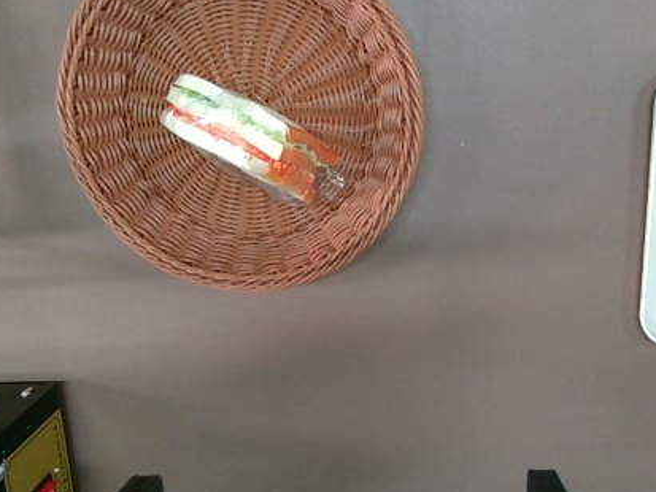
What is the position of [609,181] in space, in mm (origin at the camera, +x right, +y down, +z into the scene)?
(261, -60, 551)

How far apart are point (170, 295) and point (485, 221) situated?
0.308 metres

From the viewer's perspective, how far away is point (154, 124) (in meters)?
0.560

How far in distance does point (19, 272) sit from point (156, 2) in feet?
0.935

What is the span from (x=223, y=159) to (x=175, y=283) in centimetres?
13.1

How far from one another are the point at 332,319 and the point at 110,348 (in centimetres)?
22.1

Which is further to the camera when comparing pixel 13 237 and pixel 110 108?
pixel 13 237

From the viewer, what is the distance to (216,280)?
551 mm

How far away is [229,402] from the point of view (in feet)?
2.065

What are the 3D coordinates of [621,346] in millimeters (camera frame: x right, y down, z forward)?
(293, 101, 587)

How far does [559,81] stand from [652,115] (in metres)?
0.091

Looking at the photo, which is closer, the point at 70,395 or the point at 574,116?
the point at 574,116

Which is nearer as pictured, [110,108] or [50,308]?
[110,108]

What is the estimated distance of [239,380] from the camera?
623 millimetres

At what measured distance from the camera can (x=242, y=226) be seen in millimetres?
579

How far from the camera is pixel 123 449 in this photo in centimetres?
65.1

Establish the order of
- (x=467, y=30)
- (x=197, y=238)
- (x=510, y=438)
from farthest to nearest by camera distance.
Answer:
(x=510, y=438)
(x=197, y=238)
(x=467, y=30)

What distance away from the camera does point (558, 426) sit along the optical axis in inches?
24.09

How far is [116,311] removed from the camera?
0.615 meters

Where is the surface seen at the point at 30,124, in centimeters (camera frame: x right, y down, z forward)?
(-26.4, -10.8, 57.8)

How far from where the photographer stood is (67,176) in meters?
0.587

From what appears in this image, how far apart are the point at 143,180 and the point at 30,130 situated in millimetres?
112

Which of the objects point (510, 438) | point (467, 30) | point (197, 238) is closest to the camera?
point (467, 30)
